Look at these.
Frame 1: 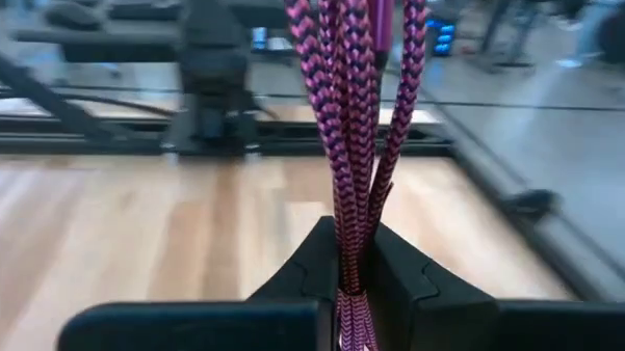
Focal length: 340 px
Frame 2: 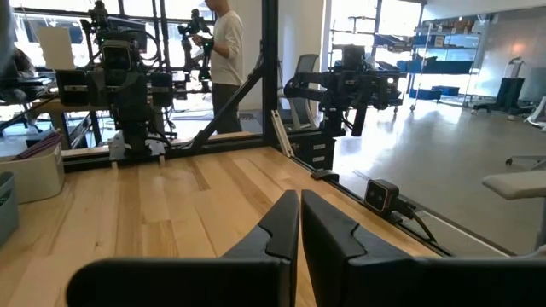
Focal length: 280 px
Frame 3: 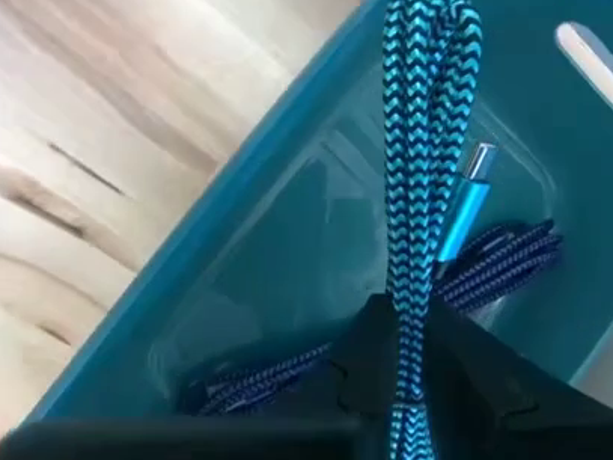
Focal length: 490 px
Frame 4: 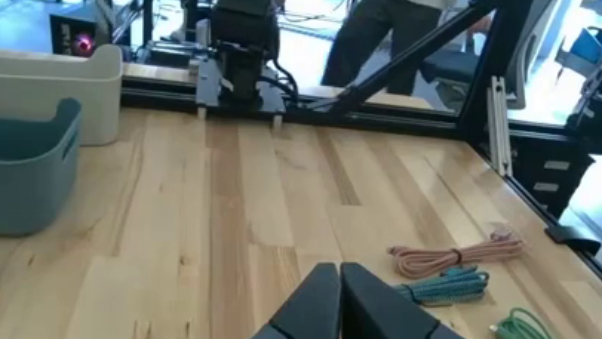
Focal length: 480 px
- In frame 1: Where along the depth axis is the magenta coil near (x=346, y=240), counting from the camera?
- 0.080 m
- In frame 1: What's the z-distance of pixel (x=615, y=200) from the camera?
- 2.089 m
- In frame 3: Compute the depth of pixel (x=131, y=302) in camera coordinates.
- 0.108 m
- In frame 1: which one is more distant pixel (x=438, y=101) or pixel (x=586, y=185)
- pixel (x=438, y=101)
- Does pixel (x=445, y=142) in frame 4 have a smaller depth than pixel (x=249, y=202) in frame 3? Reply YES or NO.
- NO
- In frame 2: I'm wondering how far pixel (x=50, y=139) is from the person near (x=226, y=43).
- 1.869 m
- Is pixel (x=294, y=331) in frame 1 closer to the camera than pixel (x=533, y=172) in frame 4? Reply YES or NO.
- YES
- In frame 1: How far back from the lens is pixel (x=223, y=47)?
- 0.404 m
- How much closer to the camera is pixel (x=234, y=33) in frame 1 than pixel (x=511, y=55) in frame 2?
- 4.169 m
